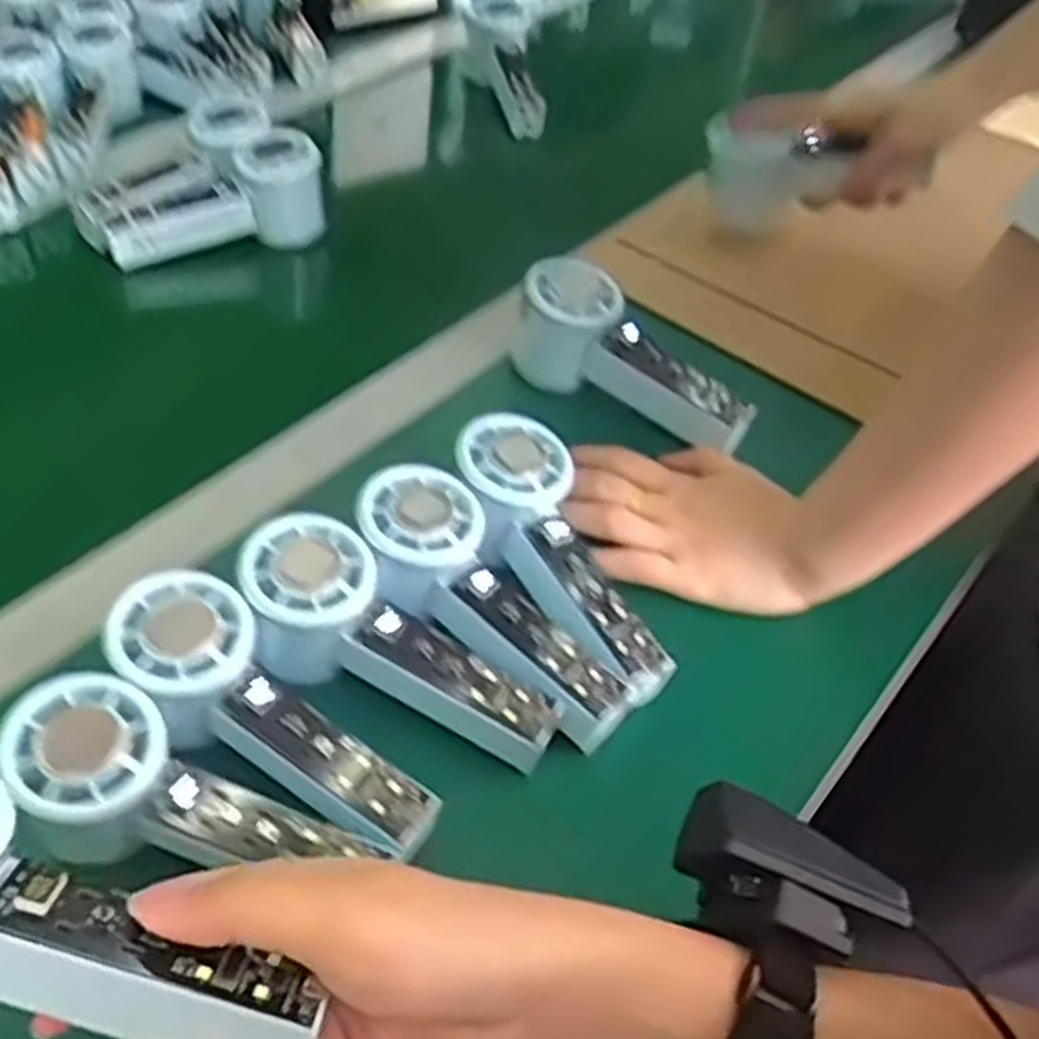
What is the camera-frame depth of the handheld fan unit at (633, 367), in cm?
59.4
